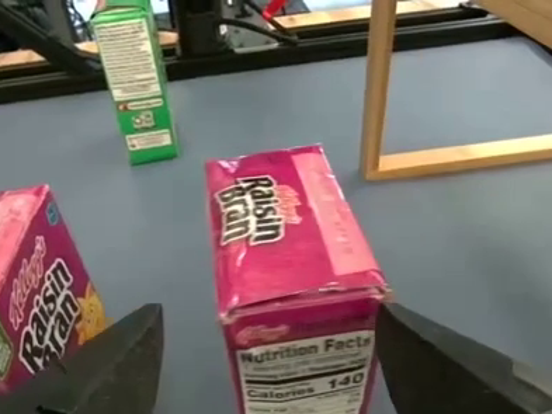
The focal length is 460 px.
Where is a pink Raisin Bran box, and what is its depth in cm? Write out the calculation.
Location: (301, 286)
Edges: (224, 329), (378, 306)
Apparent span = √((378 - 224)² + (329 - 306)²) = 156 px
Real span ≈ 3.6 cm
Distance from the camera = focal length · real span / apparent span = 460 · 3.6 / 156 = 10.6 cm
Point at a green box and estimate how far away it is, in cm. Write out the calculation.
Location: (125, 35)
Edges: (109, 86), (163, 72)
Apparent span = √((163 - 109)² + (86 - 72)²) = 56 px
Real span ≈ 4.2 cm
Distance from the camera = focal length · real span / apparent span = 460 · 4.2 / 56 = 34.5 cm
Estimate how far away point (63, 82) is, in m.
0.52
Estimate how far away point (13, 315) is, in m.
0.13
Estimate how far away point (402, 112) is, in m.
0.42
